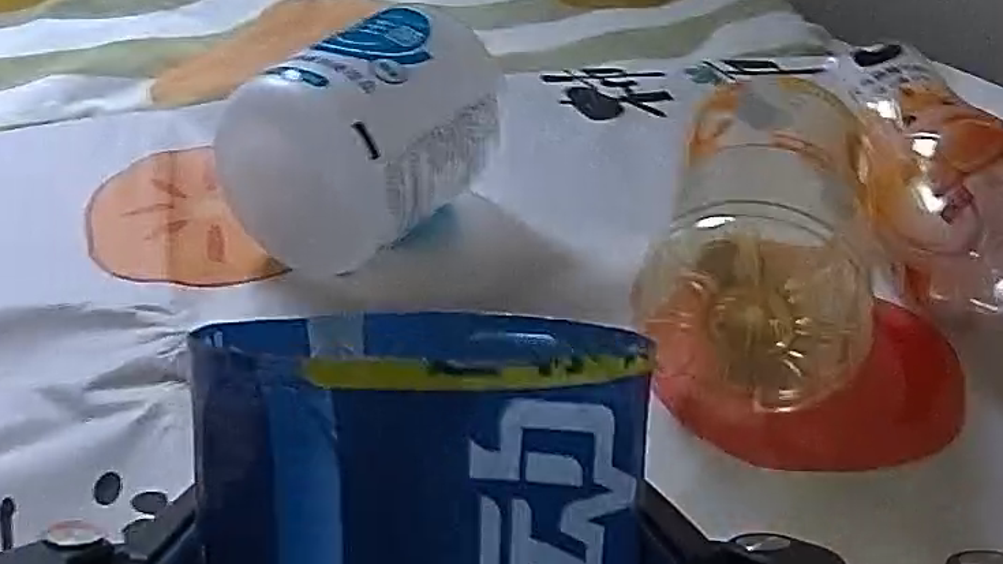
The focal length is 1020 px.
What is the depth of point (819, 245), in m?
0.227
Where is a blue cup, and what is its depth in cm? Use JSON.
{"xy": [414, 488], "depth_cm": 10.8}
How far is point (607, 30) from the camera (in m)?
0.892
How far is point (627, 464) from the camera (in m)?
0.112
